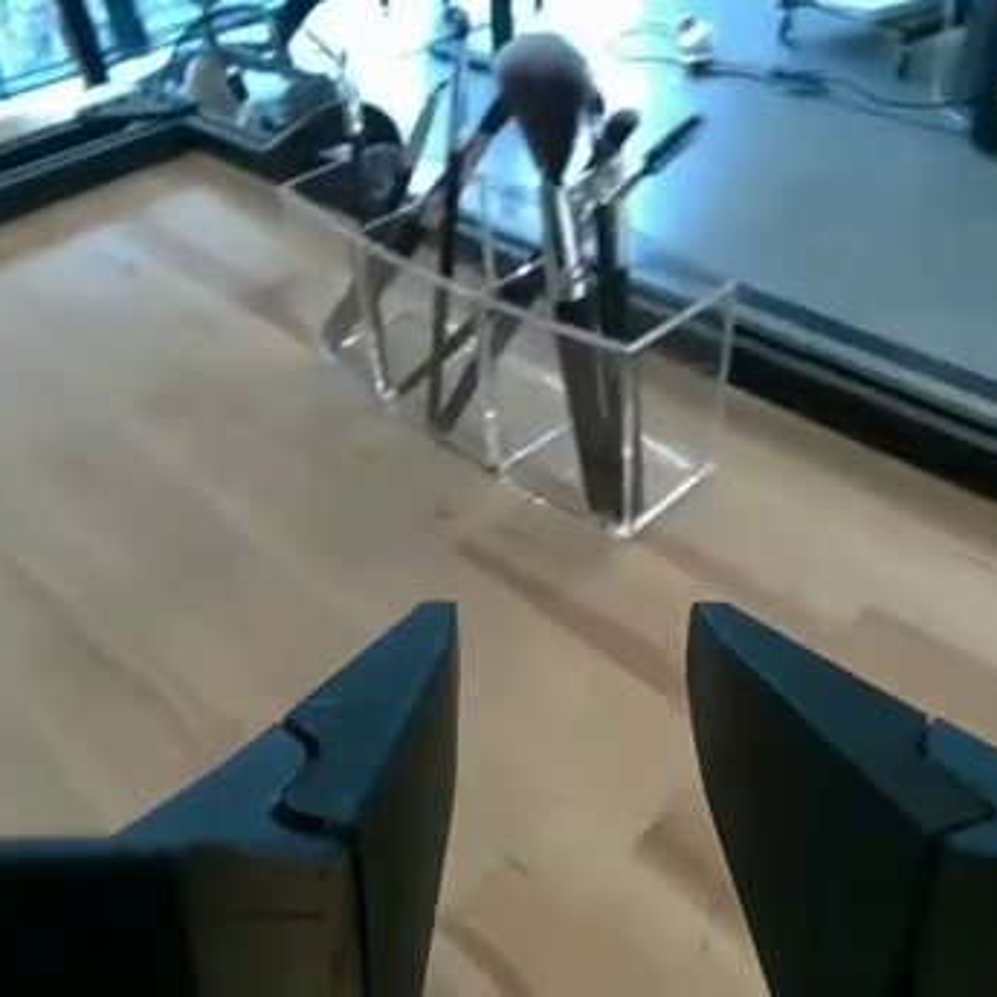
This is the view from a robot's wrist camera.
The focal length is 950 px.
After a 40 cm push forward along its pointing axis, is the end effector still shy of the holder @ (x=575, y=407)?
no
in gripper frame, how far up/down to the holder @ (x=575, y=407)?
down 3.4 cm
